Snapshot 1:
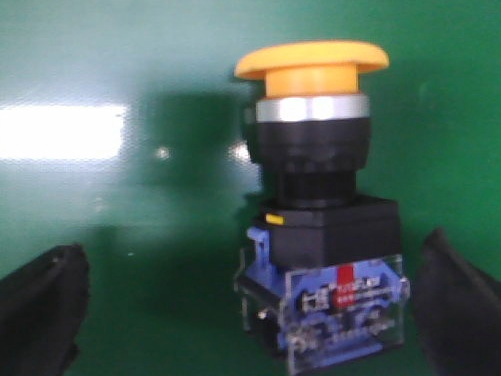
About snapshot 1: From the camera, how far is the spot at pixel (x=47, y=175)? 14.0 cm
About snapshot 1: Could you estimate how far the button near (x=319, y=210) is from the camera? 11.6 cm
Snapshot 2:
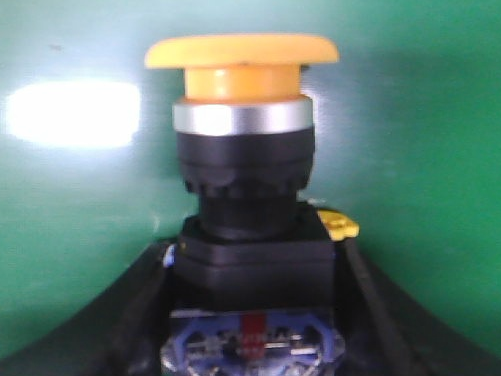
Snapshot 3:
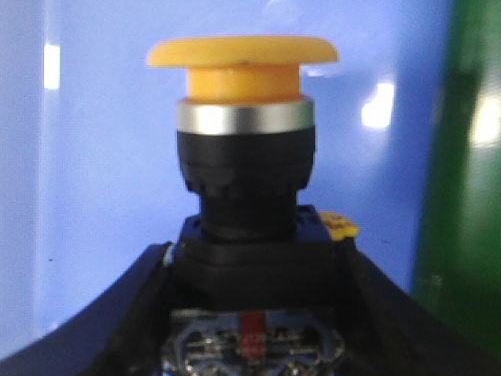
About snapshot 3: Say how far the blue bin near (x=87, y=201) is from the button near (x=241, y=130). 15.7 cm
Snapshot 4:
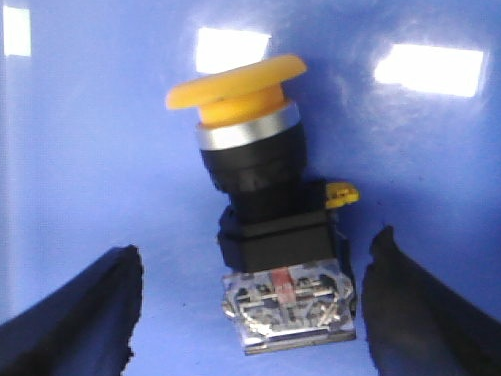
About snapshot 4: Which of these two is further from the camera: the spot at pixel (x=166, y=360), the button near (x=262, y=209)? the spot at pixel (x=166, y=360)
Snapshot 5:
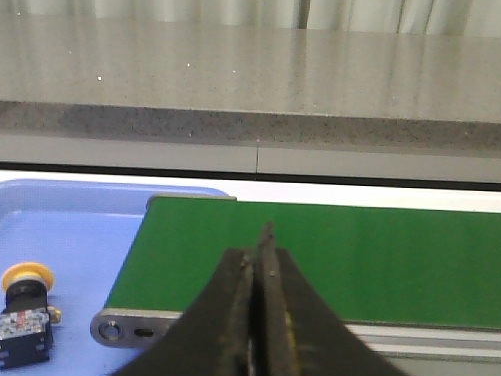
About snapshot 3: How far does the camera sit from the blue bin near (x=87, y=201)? 23.2 cm
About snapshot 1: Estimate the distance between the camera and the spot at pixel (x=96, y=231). 14.3 cm
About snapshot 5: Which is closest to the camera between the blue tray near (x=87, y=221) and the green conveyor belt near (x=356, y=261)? the green conveyor belt
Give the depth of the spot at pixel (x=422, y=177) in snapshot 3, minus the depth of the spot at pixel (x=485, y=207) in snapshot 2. 6.9 cm
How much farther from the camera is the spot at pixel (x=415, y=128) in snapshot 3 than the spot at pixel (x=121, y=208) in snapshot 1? 5.6 cm
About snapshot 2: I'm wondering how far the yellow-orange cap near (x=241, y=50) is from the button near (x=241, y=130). 1.5 cm
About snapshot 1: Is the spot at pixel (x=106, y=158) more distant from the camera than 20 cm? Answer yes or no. no
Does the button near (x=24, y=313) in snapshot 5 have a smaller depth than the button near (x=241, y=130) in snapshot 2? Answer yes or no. no
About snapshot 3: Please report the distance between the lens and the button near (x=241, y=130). 9.5 cm
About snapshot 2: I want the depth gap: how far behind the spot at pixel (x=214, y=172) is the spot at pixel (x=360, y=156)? 3.1 cm
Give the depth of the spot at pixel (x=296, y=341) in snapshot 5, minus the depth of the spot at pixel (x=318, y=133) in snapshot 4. -7.9 cm
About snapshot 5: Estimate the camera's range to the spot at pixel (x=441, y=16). 112.2 cm
